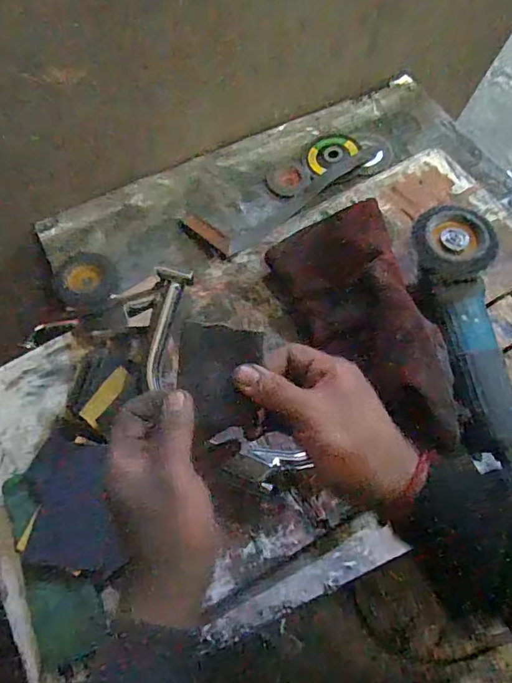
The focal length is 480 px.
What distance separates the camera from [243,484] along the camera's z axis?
1.602 ft

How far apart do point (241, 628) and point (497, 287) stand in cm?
49.4

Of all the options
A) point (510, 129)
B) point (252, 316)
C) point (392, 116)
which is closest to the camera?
point (252, 316)

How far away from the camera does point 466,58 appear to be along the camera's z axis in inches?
34.96

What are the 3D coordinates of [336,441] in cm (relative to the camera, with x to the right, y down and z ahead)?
(4.9, 6.1, 29.0)

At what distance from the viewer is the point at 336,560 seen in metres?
0.470

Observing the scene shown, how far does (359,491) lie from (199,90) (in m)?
0.609

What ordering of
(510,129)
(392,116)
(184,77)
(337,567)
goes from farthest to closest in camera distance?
(510,129), (392,116), (184,77), (337,567)

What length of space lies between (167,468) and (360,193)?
50.3 cm

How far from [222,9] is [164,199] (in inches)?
10.30

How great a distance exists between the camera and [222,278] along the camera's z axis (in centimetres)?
61.4

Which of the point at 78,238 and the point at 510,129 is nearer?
the point at 78,238

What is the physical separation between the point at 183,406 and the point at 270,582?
0.252 metres

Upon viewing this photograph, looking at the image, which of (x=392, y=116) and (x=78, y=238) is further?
(x=392, y=116)

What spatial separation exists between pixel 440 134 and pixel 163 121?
426mm

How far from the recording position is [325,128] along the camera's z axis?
75.1 centimetres

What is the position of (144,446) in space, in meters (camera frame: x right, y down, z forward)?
(-0.073, 0.068, 0.310)

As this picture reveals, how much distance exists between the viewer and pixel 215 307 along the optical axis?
60.0 centimetres

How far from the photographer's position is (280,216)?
0.688m

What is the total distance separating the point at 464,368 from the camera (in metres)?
0.489

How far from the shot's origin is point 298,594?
463 mm

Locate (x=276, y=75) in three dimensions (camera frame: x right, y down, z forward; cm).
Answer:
(3.1, -40.8, 73.3)
